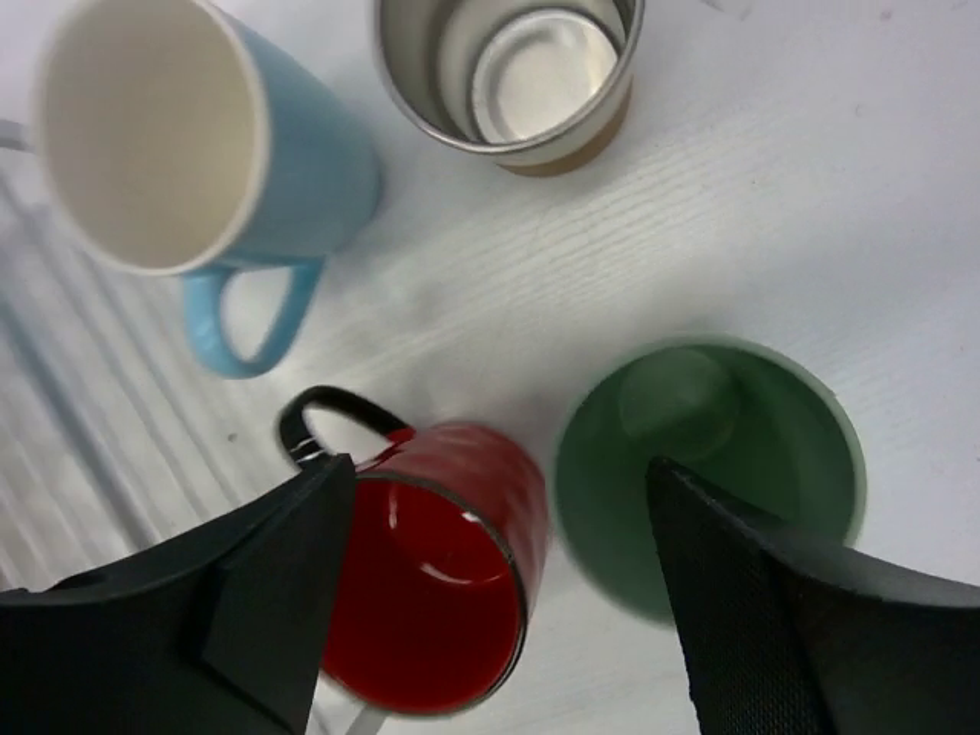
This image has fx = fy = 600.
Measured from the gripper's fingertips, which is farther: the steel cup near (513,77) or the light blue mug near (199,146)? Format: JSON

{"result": "steel cup"}

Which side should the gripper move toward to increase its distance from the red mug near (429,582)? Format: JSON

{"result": "right"}

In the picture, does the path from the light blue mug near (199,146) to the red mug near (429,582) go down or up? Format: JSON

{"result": "down"}

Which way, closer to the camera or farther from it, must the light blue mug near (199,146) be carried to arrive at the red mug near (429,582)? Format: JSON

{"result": "farther"}

